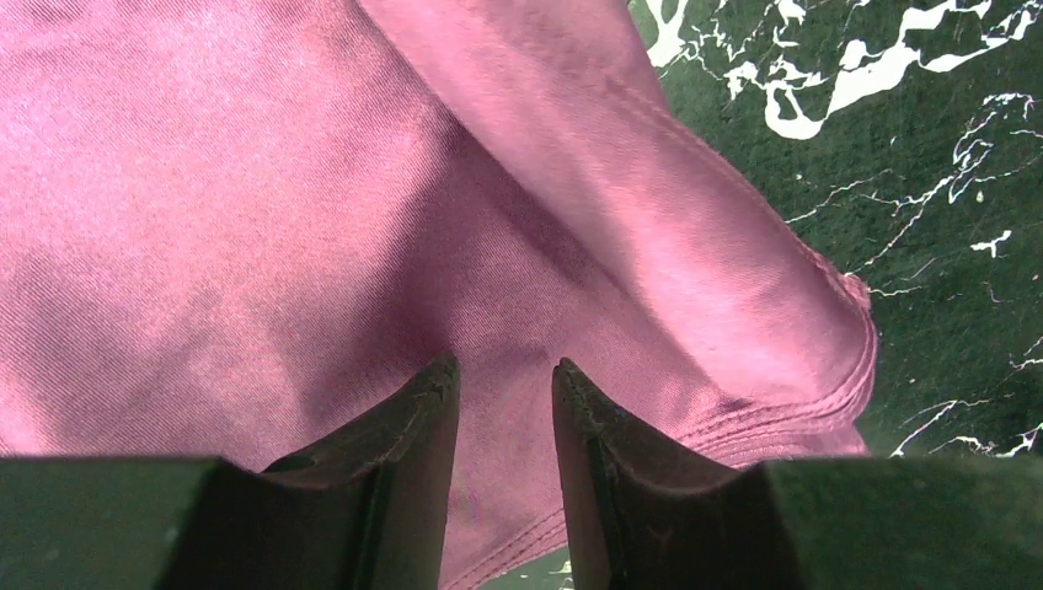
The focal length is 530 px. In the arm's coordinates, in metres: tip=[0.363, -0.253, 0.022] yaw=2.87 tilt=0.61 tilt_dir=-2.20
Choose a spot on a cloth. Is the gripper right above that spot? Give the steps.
Cloth: pixel (335, 189)
Spot straight below the gripper: (503, 362)
Error right in the picture: about -0.041 m
Error up in the picture: about 0.049 m
Picture right, in the arm's axes = (cos(yaw), sin(yaw)) = (cos(2.87), sin(2.87)) = (-0.963, 0.268)
Picture up, in the arm's axes = (-sin(yaw), cos(yaw)) = (-0.268, -0.963)
Move = error right * picture right + error up * picture up = -0.041 * (-0.963, 0.268) + 0.049 * (-0.268, -0.963) = (0.026, -0.058) m
Target = tip + move = (0.363, -0.253) + (0.026, -0.058) = (0.389, -0.311) m
Distance to move = sqrt(0.026^2 + (-0.058)^2) = 0.064 m
Lined up (within 0.02 m)? 0.064 >= 0.02, so no
